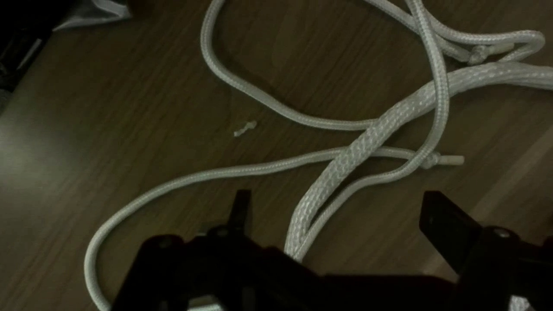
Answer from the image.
Input: What's the camera's distance to the surface at (229, 123) in centimeters?
Output: 21.4cm
Input: What's the camera's distance to the surface at (353, 74) in centimeters?
Output: 21.1cm
Input: What's the camera's distance to the surface at (119, 77) in centimeters?
Output: 20.7cm
